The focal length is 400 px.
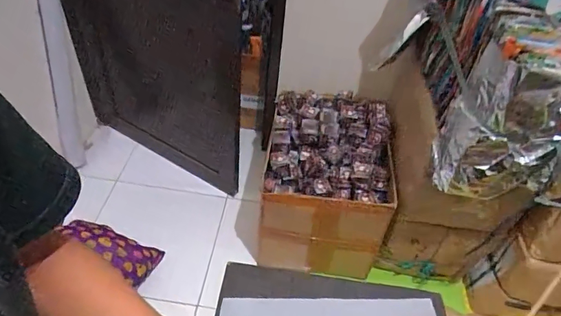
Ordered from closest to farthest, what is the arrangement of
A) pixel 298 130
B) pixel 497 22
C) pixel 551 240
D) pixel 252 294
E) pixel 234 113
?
pixel 252 294 → pixel 497 22 → pixel 551 240 → pixel 298 130 → pixel 234 113

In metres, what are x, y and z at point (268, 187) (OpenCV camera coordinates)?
(-0.042, 0.102, 1.378)

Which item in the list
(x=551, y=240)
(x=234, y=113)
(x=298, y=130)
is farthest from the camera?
(x=234, y=113)

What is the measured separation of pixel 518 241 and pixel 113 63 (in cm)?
172.3

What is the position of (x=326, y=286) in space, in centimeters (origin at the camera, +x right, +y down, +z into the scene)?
(8.2, 23.2, 72.5)

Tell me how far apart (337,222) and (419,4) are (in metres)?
0.76

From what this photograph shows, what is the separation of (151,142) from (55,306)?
1.66 m

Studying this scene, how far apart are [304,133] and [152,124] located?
78.2 centimetres

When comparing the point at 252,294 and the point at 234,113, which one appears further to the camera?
the point at 234,113

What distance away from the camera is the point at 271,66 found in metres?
1.82

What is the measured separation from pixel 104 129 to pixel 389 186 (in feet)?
4.66

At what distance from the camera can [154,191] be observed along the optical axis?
185.2 centimetres

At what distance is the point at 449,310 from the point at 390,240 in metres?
0.35

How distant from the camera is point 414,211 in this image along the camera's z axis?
133.4 centimetres

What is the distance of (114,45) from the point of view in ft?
5.66

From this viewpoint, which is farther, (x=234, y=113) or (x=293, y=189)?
(x=234, y=113)

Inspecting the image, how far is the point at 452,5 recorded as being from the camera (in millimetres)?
1126

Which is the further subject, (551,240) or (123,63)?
(123,63)

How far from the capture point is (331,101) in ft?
5.20

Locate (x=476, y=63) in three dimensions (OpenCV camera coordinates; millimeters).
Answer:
(464, -223, 955)

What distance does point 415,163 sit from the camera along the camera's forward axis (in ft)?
3.99

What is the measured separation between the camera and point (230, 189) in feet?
6.14

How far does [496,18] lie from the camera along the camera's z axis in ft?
2.71
